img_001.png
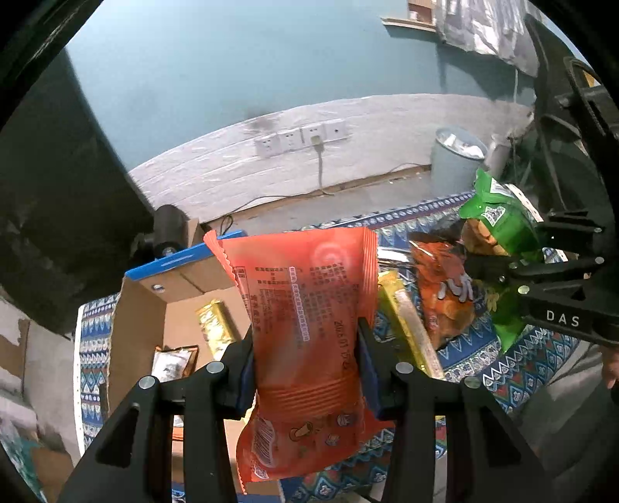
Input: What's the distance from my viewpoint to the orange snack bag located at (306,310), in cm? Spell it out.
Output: Ten centimetres.
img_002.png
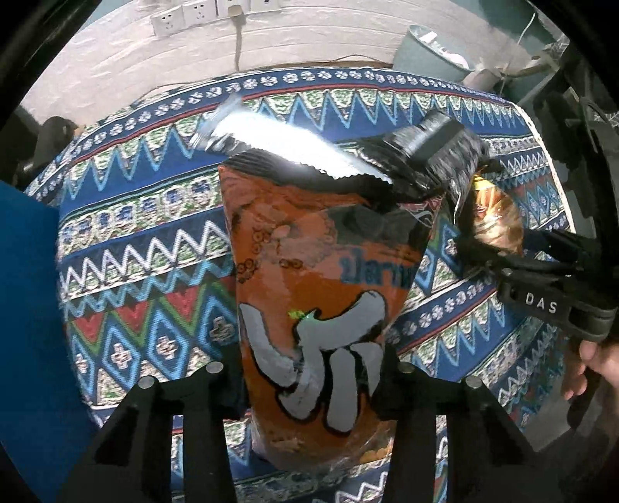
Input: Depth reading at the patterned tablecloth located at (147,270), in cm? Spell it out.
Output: Twelve centimetres.
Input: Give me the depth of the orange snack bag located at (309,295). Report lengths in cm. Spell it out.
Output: Seven centimetres.
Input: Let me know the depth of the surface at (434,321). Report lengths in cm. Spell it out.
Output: Fifteen centimetres.
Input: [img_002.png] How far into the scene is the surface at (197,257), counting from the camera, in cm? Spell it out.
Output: Thirteen centimetres.
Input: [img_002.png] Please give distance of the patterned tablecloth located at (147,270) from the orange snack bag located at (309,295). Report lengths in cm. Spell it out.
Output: Eleven centimetres.
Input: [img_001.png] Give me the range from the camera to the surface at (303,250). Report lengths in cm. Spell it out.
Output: Eleven centimetres.
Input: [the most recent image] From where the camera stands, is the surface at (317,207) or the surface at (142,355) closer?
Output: The surface at (317,207).
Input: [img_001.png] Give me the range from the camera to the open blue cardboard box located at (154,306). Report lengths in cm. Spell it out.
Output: Thirty-five centimetres.
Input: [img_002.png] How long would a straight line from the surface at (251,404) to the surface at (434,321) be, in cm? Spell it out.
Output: Fourteen centimetres.
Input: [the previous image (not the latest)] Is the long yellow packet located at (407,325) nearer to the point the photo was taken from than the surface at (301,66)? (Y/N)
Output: Y.
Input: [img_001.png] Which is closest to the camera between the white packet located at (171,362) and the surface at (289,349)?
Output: The surface at (289,349).
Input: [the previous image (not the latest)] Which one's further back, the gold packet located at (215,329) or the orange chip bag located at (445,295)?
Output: The gold packet.
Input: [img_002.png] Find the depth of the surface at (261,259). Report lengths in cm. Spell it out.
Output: Eight centimetres.
